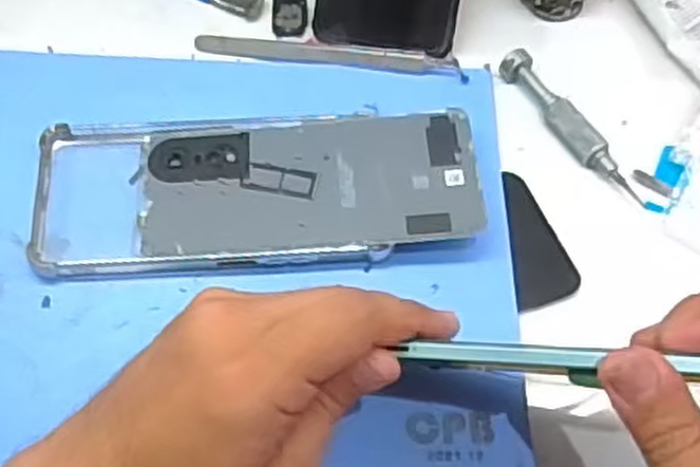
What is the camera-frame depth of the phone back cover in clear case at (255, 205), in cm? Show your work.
Opposite edges: (32, 205), (481, 189)
Physical size parallel to the image plane ≈ 21.7 cm
Size in the image = √((481 − 32)² + (205 − 189)²) = 449 px
Focal length ≈ 820 px
Depth = focal length × physical size ÷ size in the image = 820 × 21.7 ÷ 449 = 39.6 cm
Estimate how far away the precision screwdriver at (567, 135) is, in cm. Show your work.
Opposite edges: (504, 55), (641, 206)
Physical size parallel to the image plane ≈ 10.8 cm
Size in the image = √((641 − 504)² + (206 − 55)²) = 204 px
Depth = focal length × physical size ÷ size in the image = 820 × 10.8 ÷ 204 = 43.4 cm
